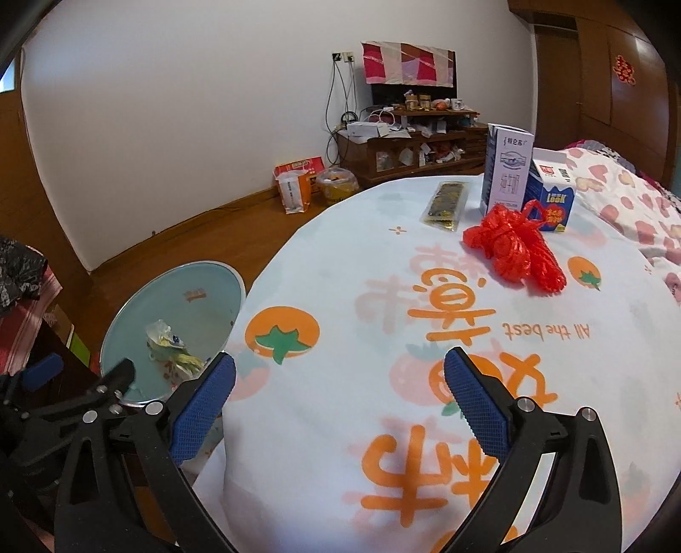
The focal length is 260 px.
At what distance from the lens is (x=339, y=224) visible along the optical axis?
32.8cm

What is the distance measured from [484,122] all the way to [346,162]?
1938 mm

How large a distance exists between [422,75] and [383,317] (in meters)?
2.312

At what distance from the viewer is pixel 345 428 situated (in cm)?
14.7

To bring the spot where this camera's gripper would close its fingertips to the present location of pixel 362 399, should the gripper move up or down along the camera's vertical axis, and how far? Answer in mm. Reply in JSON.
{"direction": "down", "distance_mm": 44}

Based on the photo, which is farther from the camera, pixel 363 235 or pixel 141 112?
pixel 141 112

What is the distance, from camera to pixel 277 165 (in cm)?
185.7

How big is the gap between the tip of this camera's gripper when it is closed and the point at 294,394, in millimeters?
65

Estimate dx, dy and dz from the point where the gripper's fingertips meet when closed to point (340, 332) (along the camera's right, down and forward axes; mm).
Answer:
(2, 6, 78)

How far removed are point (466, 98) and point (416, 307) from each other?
9.666 feet

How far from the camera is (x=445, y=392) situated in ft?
0.521

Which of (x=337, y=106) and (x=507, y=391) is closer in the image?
(x=507, y=391)

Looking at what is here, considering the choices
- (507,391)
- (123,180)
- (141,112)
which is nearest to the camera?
(507,391)

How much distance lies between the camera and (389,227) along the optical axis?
0.311 m

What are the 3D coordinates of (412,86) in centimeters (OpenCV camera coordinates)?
(61.9, -156.7, 165.2)

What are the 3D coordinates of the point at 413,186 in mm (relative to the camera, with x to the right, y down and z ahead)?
(123, -149, 392)

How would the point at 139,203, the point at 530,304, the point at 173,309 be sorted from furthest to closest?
the point at 139,203 > the point at 173,309 > the point at 530,304

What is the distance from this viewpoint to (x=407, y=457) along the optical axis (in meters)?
0.128

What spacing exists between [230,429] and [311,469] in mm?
64

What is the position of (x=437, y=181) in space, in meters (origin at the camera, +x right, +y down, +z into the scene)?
(0.169, -0.164, 0.398)

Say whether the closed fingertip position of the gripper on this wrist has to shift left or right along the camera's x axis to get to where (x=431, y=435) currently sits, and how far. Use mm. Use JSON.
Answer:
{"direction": "right", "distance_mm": 59}

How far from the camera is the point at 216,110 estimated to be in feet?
4.635

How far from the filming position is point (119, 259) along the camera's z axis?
162.1 centimetres

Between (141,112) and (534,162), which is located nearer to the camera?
(534,162)

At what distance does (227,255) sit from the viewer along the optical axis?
4.800ft

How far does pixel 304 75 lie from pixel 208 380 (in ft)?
6.835

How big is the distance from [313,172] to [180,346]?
1612 mm
